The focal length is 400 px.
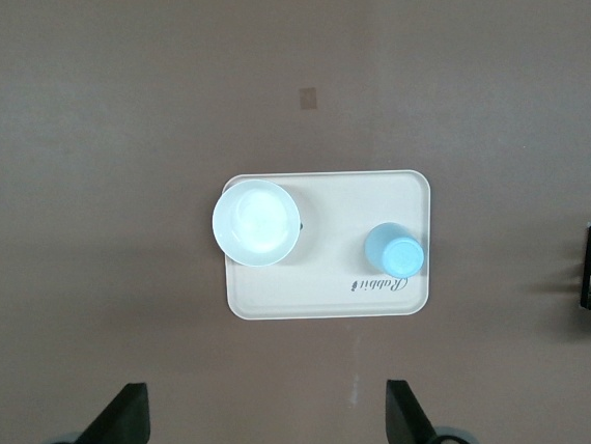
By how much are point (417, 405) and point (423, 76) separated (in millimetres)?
545

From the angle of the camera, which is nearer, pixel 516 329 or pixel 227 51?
pixel 227 51

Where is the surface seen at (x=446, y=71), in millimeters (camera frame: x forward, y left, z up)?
(580, -215, 215)

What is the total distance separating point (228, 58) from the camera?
576 mm

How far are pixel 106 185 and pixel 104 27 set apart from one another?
0.723 ft

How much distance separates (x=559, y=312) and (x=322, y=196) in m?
0.415

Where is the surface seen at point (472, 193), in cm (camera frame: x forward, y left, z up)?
(60.0, -26.4, 4.2)

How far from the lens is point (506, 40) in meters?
0.575

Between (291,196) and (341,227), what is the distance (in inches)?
3.46

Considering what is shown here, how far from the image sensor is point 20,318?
616 mm

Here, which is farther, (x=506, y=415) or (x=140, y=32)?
(x=506, y=415)

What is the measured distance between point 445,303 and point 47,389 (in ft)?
2.123

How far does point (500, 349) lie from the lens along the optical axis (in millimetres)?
627

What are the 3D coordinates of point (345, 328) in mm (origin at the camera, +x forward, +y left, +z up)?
(622, -78, -166)

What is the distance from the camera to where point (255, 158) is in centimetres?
59.2

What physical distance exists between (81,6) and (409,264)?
22.54 inches

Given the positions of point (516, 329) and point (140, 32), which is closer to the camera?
point (140, 32)

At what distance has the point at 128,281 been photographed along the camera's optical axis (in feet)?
2.004

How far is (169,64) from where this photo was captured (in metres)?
0.576

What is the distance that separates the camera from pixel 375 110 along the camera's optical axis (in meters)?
0.585

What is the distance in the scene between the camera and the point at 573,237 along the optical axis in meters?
0.608
